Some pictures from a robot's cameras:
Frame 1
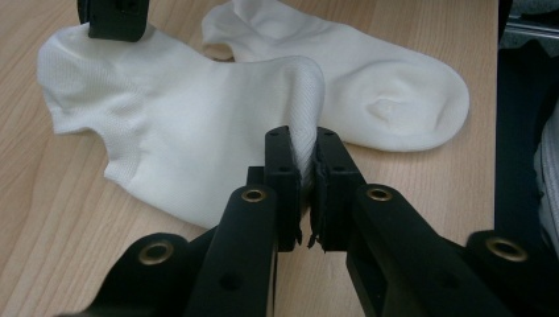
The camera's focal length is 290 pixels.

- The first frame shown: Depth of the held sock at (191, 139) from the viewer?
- 5.9 inches.
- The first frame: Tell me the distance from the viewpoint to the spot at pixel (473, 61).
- 7.1 inches.
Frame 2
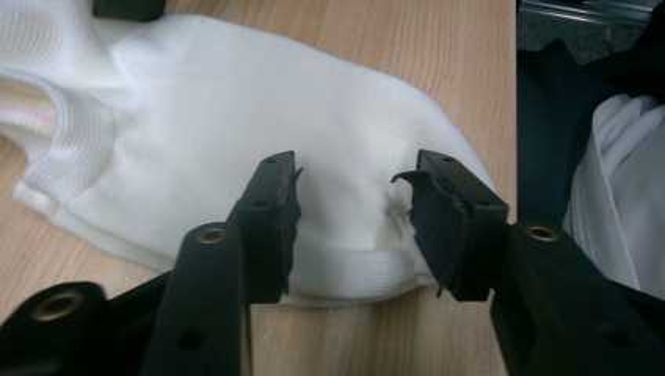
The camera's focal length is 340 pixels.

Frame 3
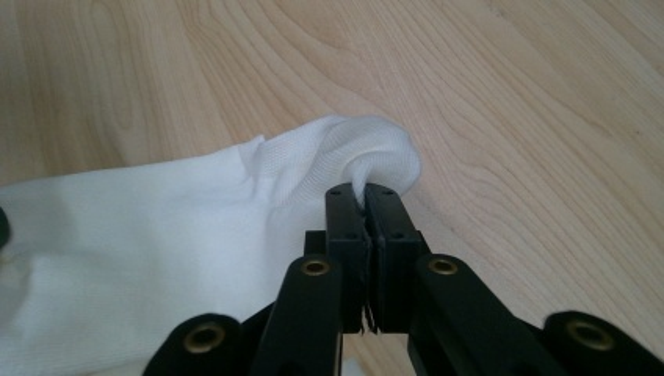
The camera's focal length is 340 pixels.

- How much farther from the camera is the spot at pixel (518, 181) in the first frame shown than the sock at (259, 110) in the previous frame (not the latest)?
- 3.0 inches.
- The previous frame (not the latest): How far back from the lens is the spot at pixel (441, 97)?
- 5.2 inches.
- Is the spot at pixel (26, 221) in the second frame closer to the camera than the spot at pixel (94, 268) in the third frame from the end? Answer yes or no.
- Yes.
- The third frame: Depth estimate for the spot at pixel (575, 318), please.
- 2.3 inches.
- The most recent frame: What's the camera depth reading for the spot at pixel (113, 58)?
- 7.8 inches.
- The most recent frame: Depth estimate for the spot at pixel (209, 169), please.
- 6.6 inches.
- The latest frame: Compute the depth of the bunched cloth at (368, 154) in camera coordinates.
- 4.0 inches.
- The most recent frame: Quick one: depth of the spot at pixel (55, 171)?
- 6.7 inches.
